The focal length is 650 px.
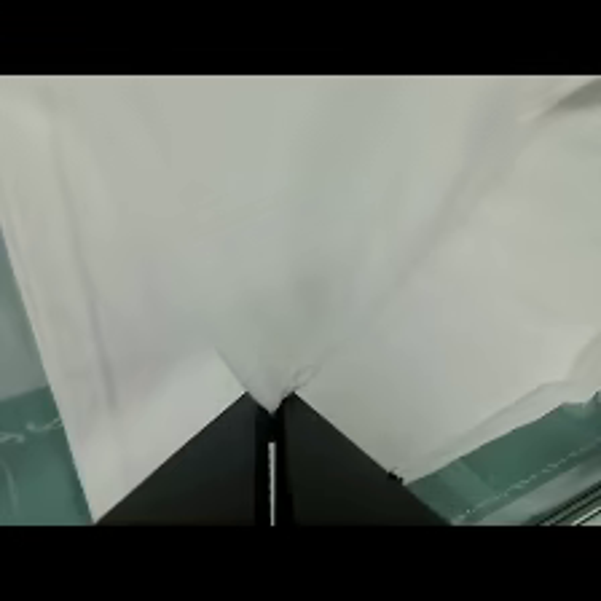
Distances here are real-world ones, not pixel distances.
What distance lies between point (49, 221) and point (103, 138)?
36 millimetres

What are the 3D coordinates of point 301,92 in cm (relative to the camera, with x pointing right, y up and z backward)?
(0.9, 8.9, -26.2)

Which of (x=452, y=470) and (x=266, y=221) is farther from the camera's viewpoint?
(x=452, y=470)

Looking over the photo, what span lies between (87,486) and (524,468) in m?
0.356

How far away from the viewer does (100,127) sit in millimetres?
231

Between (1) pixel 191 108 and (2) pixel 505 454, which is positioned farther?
(2) pixel 505 454

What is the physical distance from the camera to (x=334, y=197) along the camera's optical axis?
0.961ft

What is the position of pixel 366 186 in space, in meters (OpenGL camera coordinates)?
(0.040, 0.058, -0.299)

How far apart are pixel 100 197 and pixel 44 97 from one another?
0.041 meters

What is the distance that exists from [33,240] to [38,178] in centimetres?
2.3

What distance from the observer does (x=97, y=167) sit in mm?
237

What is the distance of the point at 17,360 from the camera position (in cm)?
25.5

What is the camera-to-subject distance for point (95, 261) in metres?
0.252

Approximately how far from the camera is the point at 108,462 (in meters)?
0.299

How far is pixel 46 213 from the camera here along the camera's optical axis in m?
0.235

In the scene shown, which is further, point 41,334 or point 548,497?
point 548,497

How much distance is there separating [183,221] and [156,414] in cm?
9.5

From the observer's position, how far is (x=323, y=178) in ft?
0.937

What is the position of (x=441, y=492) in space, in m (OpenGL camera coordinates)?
(0.116, -0.131, -0.463)

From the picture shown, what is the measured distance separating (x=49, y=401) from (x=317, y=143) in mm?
157

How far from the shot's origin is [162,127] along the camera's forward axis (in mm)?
241
